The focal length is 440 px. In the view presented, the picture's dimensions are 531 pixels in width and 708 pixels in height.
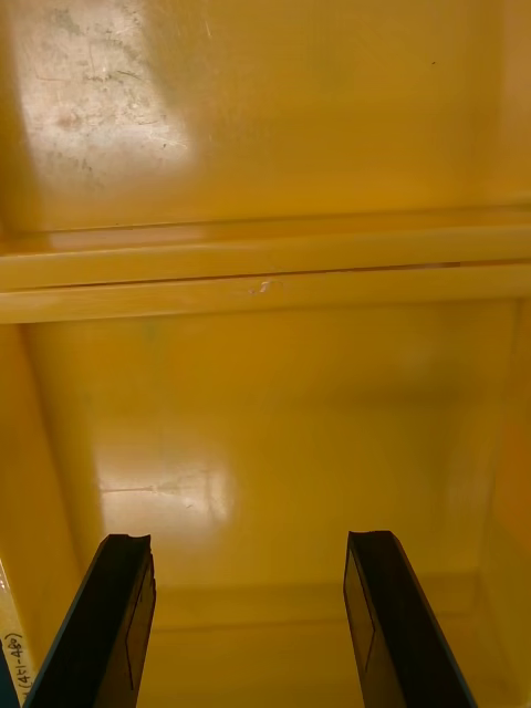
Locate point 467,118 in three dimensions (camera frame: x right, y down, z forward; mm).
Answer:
(112, -119, 227)

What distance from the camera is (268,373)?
272mm

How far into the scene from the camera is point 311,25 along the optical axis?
0.700ft

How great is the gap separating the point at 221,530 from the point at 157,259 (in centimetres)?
21.2

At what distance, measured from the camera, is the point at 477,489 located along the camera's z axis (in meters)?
0.302

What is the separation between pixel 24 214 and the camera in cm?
24.1

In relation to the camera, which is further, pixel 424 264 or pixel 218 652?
pixel 218 652

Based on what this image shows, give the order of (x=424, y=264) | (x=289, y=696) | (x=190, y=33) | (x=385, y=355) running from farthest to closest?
(x=289, y=696), (x=385, y=355), (x=190, y=33), (x=424, y=264)

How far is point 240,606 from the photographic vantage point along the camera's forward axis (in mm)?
336

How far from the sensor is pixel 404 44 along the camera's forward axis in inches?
8.50

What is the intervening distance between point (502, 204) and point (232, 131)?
15.5 centimetres

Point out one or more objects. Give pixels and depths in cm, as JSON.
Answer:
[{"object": "yellow bin", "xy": [267, 420], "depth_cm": 28.2}]

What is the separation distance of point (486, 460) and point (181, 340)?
0.220 meters

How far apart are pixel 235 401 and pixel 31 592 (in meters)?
0.172

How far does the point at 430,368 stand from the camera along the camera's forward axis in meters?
0.272

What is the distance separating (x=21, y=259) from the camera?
186mm

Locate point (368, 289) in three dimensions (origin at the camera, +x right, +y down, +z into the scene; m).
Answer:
(0.050, -0.024, 0.192)

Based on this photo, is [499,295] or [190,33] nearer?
[499,295]
